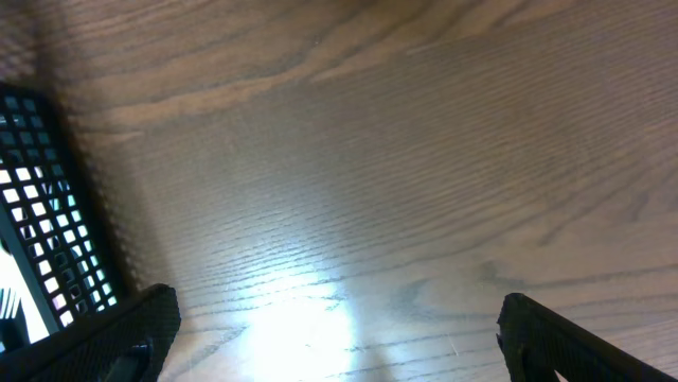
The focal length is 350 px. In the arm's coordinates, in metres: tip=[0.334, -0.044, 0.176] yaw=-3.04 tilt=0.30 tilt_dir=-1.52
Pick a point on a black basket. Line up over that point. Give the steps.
Black basket: pixel (55, 240)
Where the gripper would land: (333, 202)
Gap right in the image ≈ -0.189 m
Gap up in the image ≈ -0.019 m
Image right, in the arm's axes = (cos(yaw), sin(yaw)) = (cos(-3.04), sin(-3.04)) = (-0.995, -0.101)
Image up, in the arm's axes = (-sin(yaw), cos(yaw)) = (0.101, -0.995)
Move = gap right × image right + gap up × image up = -0.189 × (-0.995, -0.101) + (-0.019) × (0.101, -0.995) = (0.186, 0.038) m
Goal = tip + move = (0.334, -0.044) + (0.186, 0.038) = (0.520, -0.006) m
Length of the move = √(0.186² + 0.038²) = 0.190 m
Lined up before the move (within 0.02 m)? 0.190 ≥ 0.02, so no
